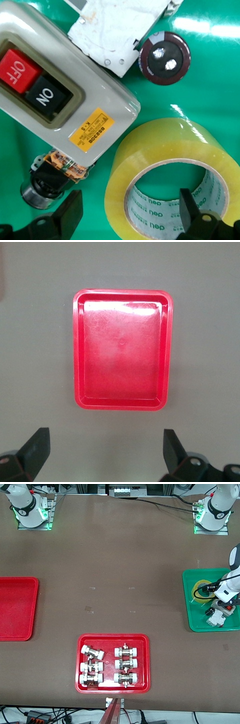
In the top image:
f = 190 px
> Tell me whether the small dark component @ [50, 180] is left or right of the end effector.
left
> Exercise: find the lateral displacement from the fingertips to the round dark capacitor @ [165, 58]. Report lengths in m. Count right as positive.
0.023
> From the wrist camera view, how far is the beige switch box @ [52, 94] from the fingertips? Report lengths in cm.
10.3
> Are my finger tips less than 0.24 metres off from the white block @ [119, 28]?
Yep
